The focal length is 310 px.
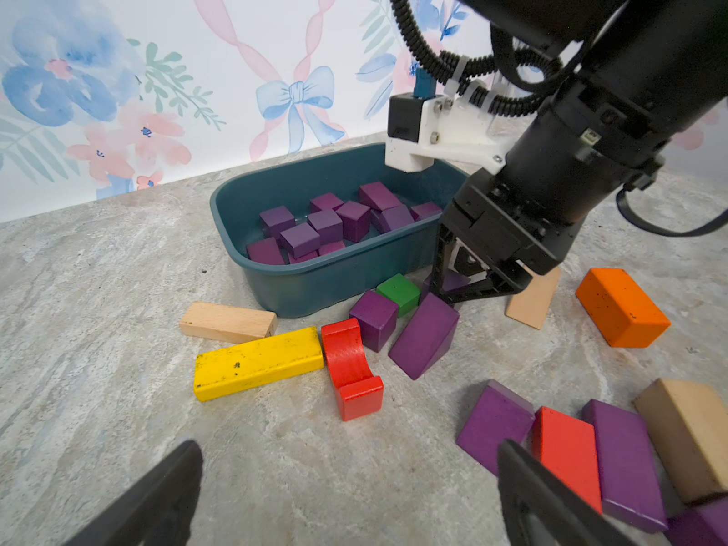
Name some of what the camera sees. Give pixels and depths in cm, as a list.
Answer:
- green cube (400, 292): 26.9 cm
- storage bin (299, 289): 23.1 cm
- purple bricks (326, 222): 31.3 cm
- purple wedge (423, 336): 22.9 cm

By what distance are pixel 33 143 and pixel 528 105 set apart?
1.795 ft

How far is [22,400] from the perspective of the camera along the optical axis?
0.21 meters

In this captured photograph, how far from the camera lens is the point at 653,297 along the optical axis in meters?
0.29

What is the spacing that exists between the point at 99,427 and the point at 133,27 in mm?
433

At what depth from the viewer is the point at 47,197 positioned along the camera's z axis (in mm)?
401

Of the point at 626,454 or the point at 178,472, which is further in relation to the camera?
the point at 626,454

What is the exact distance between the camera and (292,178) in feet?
1.11

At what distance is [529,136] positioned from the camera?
162 millimetres

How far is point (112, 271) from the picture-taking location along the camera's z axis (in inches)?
11.88

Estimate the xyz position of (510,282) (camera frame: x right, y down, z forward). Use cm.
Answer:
(8.9, 0.6, 19.2)

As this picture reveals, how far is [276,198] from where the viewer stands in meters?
0.34

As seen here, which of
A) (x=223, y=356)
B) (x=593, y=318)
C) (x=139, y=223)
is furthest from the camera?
(x=139, y=223)

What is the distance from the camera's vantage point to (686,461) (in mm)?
177

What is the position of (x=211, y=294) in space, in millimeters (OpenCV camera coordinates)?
(-145, 19, 283)

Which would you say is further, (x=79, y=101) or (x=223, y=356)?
(x=79, y=101)

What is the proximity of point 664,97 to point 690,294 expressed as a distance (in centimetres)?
26.1

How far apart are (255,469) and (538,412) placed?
0.18 meters
